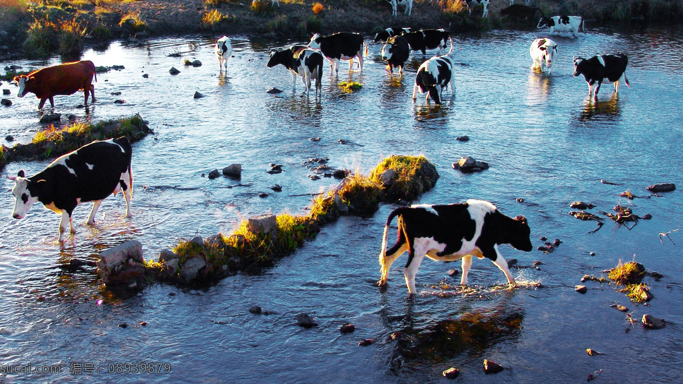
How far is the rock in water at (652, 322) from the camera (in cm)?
721.9
